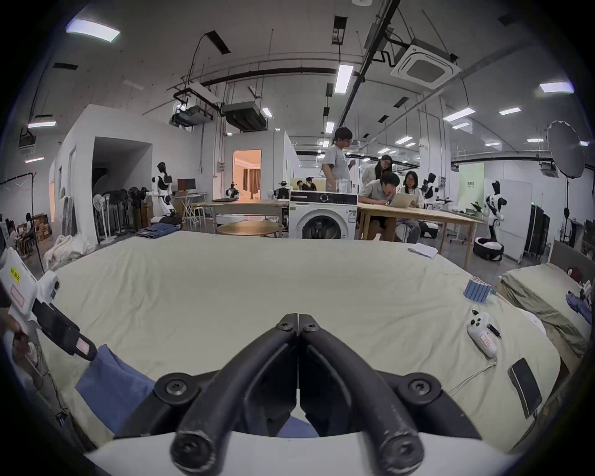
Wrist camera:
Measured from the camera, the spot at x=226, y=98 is 467.4 centimeters away.
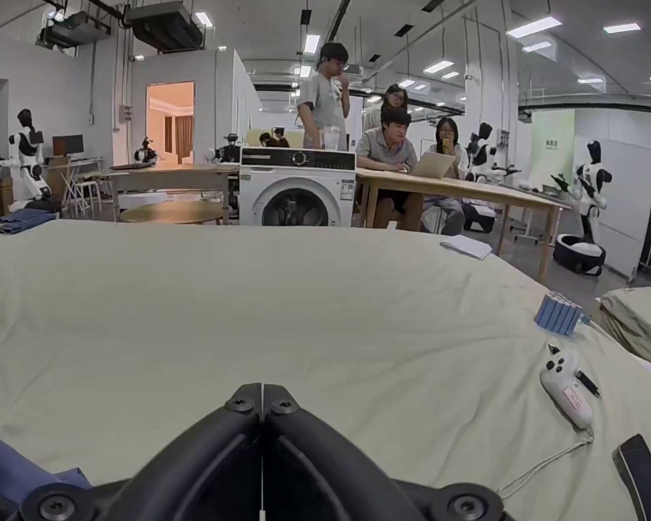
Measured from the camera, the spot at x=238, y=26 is 654.1 centimeters away.
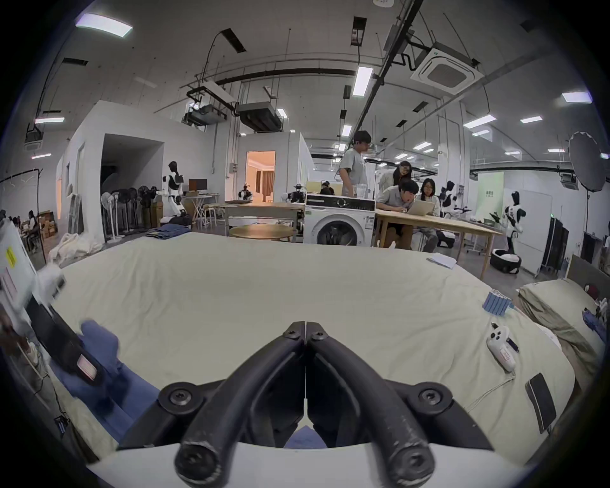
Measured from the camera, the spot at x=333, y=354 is 7.5 centimeters away.
